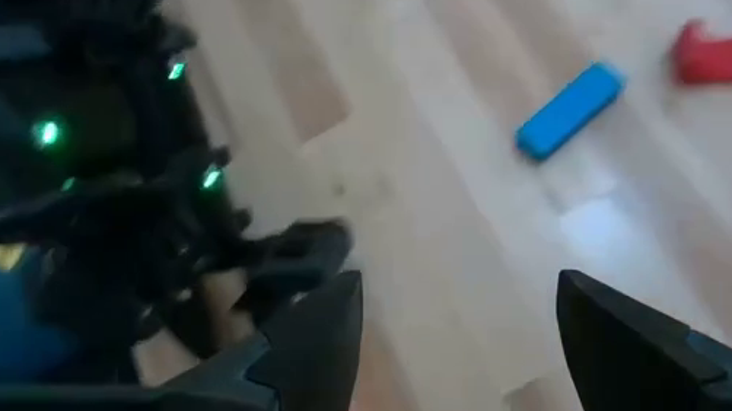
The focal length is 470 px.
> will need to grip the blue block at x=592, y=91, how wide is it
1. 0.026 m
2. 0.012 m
1
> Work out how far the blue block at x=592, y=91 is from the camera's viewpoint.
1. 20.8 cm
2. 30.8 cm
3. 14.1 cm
2
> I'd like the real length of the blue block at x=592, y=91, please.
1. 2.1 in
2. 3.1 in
2
